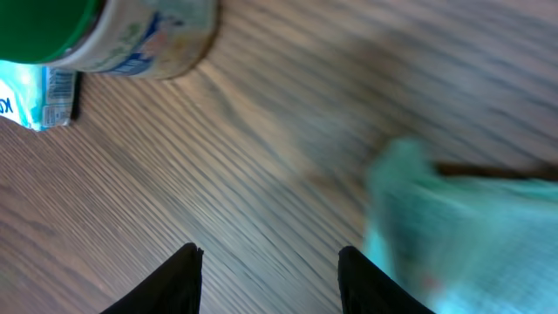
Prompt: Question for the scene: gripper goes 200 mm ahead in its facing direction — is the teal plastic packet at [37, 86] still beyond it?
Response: No.

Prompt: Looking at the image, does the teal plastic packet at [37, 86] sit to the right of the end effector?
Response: No.

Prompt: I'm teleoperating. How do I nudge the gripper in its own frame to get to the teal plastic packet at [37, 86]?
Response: 124 mm to the left, 43 mm up, 75 mm forward.

